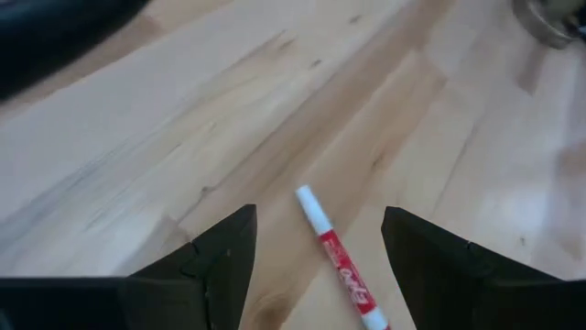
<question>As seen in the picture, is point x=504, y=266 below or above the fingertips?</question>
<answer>below</answer>
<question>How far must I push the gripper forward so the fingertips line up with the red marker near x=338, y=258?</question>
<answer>roughly 5 centimetres</answer>
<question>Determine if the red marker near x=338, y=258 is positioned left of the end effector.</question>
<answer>no</answer>
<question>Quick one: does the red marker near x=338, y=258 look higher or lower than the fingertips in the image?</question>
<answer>lower</answer>
